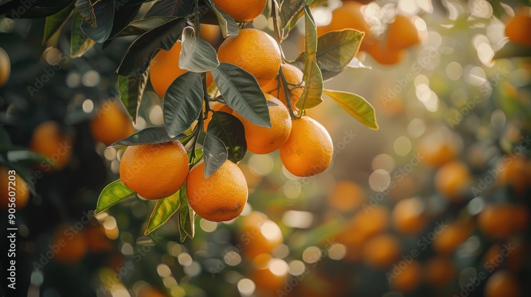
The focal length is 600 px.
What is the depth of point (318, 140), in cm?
71.1
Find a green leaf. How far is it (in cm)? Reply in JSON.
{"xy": [148, 137], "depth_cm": 62.1}
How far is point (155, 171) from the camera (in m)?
0.631
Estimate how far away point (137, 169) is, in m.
0.644
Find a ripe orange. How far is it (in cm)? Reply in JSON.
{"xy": [154, 169], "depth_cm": 63.1}
